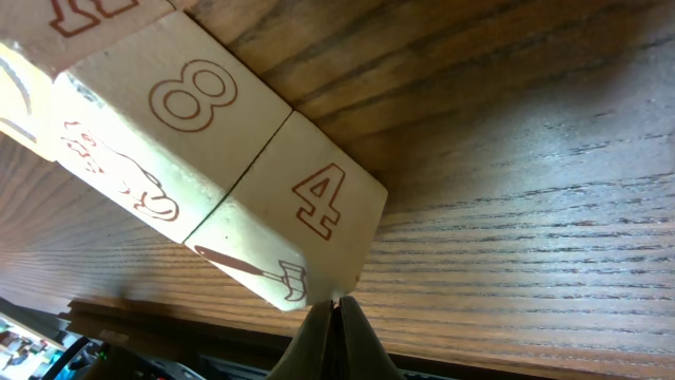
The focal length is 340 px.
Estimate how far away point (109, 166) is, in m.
0.067
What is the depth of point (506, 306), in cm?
10.2
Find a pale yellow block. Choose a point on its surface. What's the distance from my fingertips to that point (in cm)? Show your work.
Where the fingertips would meet: pixel (333, 314), depth ≈ 9.5 cm
Pale yellow block: pixel (287, 233), depth ≈ 6.9 cm
Ahead = object depth - fingertip depth = 6.9 - 9.5 = -2.6 cm
Right of the fingertips ≈ -0.9 cm
Down from the fingertips ≈ -2.6 cm
Straight-line distance = sqrt(ahead^2 + right^2 + down^2) = sqrt((-2.6)^2 + (-0.9)^2 + (-2.6)^2) = 3.8 cm
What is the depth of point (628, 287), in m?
0.080
